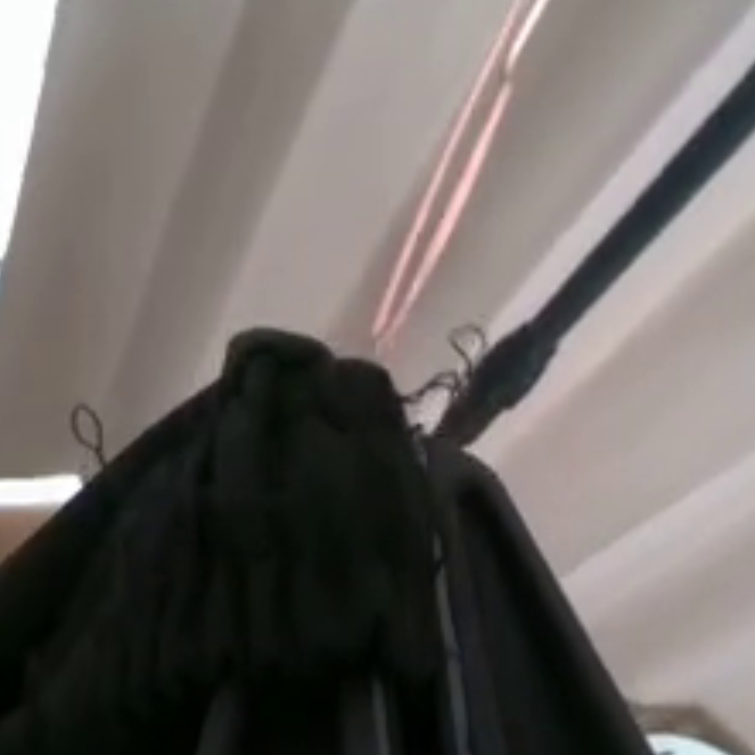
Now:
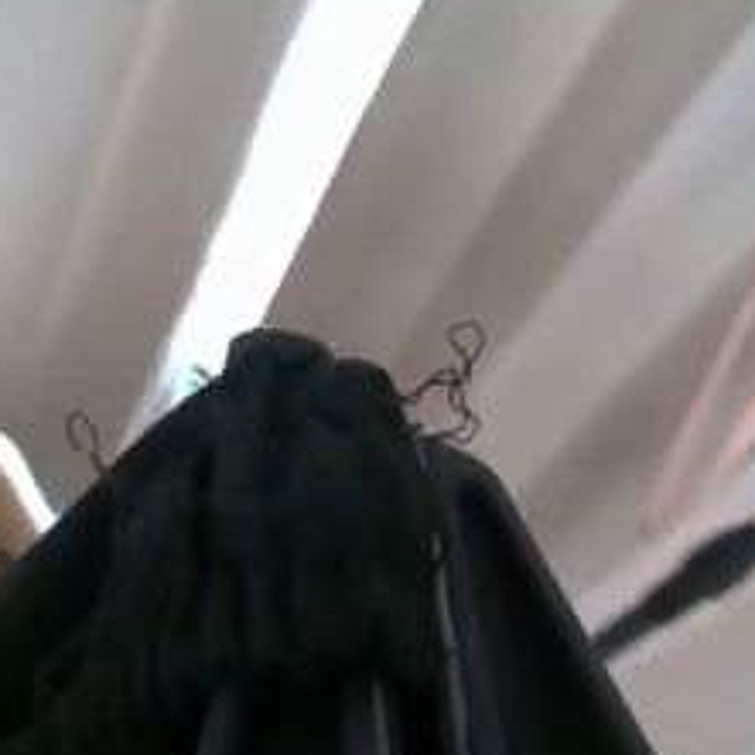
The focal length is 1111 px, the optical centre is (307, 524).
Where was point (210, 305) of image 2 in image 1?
out of view
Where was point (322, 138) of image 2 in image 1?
out of view
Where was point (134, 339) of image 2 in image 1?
out of view
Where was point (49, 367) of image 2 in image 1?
out of view
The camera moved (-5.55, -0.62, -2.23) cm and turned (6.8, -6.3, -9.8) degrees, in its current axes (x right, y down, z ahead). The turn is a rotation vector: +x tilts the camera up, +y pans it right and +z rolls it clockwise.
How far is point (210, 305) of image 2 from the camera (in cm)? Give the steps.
Match in image 1: out of view, so can't triangulate
Depth ≈ 107.6 cm
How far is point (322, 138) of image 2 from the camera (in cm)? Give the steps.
Match in image 1: out of view, so can't triangulate
Depth ≈ 86.9 cm
